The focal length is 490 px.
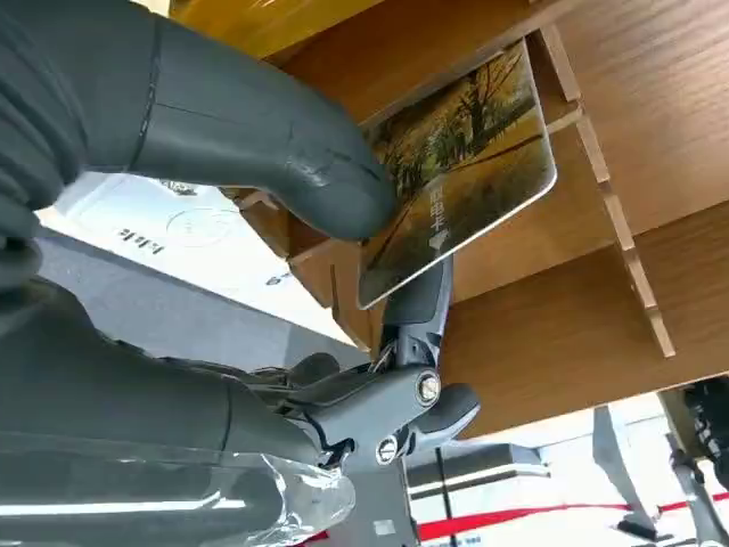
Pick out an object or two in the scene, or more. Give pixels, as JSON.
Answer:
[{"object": "card", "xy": [459, 162]}]

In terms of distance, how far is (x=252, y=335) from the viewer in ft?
6.685

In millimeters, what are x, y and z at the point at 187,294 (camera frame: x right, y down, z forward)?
(-613, 73, 1720)

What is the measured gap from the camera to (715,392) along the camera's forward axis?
1.642 meters

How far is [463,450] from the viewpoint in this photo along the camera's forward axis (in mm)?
4868

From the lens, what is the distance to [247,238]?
0.831ft

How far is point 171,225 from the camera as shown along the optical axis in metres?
0.236

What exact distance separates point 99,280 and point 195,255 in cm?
152.3

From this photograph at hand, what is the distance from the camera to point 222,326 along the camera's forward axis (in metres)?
1.944

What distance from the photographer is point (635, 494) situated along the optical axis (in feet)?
9.635

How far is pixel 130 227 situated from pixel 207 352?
200.4cm

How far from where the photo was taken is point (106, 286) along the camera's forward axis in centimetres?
161.0

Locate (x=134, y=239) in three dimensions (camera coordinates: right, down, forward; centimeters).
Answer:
(-11.1, -1.6, 24.1)

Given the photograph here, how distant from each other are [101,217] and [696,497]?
6.617 feet
